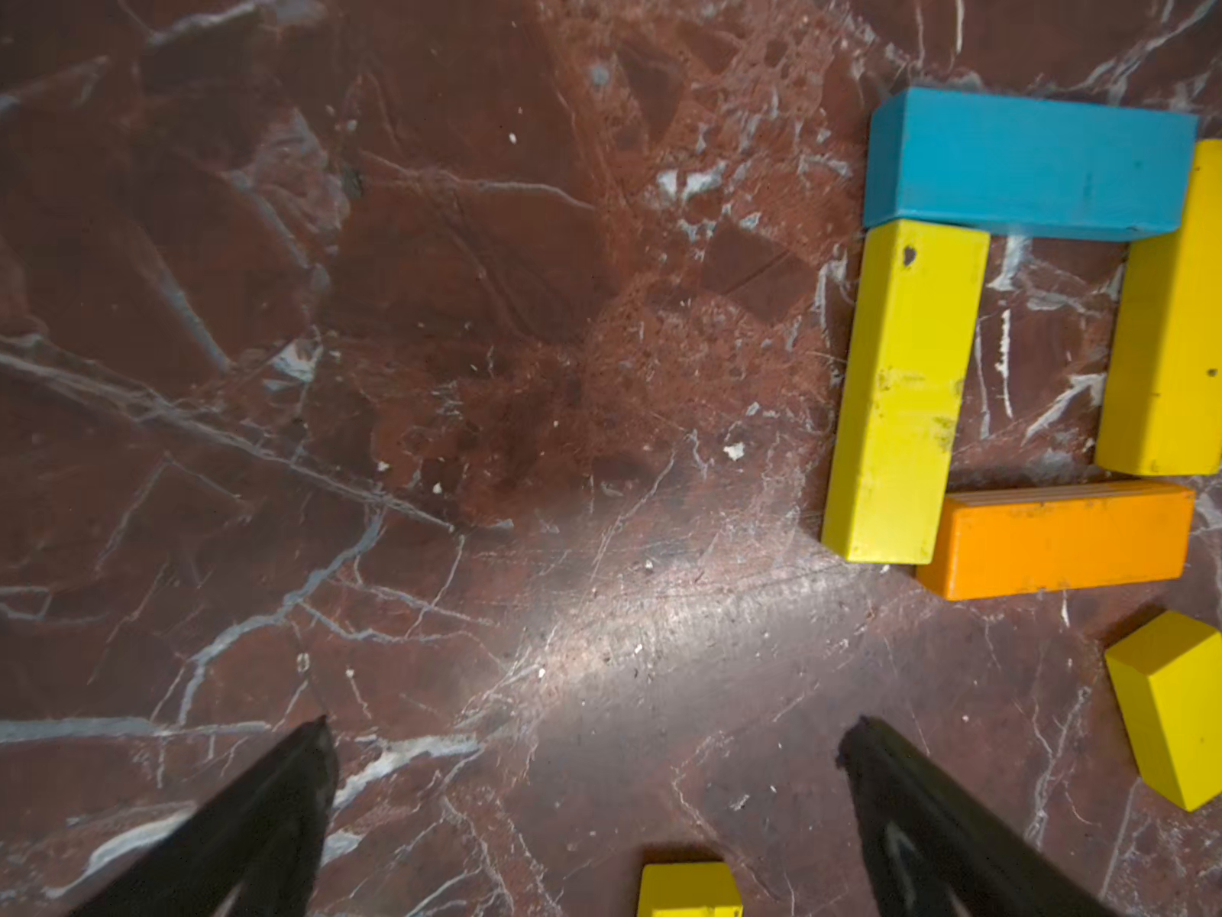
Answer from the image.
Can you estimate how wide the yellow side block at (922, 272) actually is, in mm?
The yellow side block at (922, 272): about 32mm.
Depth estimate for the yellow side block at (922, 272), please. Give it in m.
Estimated at 0.139m.
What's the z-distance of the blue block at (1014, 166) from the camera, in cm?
I'd estimate 13.7cm.
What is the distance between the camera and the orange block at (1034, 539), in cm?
15.8cm.
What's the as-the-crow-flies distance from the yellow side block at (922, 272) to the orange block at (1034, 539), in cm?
roughly 8.7cm
